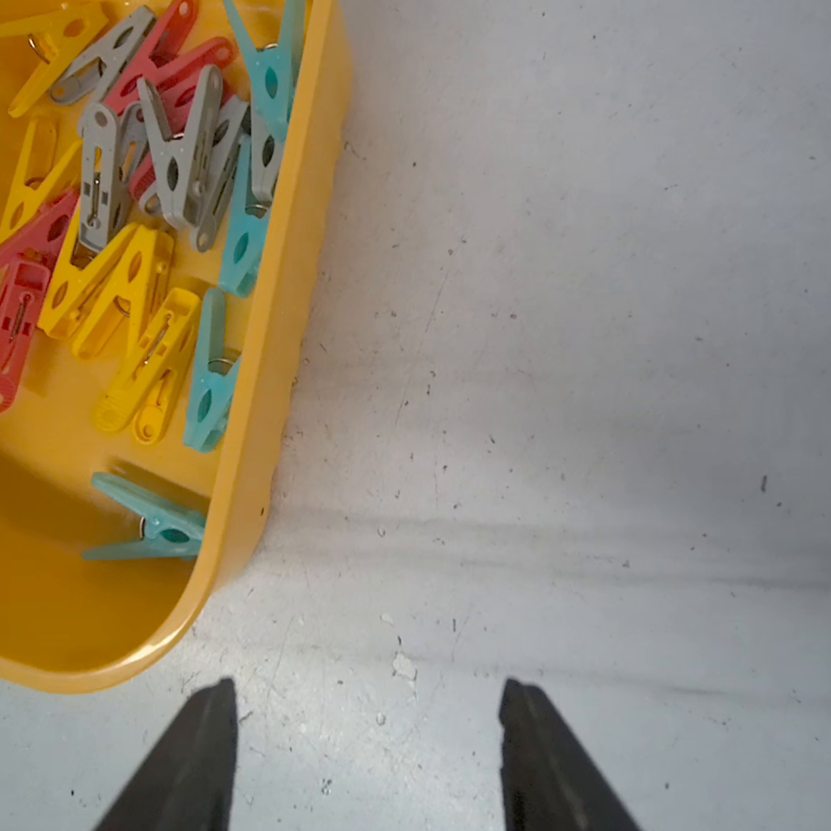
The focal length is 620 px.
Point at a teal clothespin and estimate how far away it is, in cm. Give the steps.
Position in the image: (210, 383)
Endpoints: (204, 451), (225, 295)
Span in the image = √((225 - 204)² + (451 - 295)²) = 157 px
Real span ≈ 5.6 cm
Distance from the camera = focal length · real span / span in the image = 620 · 5.6 / 157 = 22.1 cm
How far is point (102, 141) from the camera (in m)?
0.222
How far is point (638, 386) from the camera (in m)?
0.204
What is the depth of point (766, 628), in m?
0.188
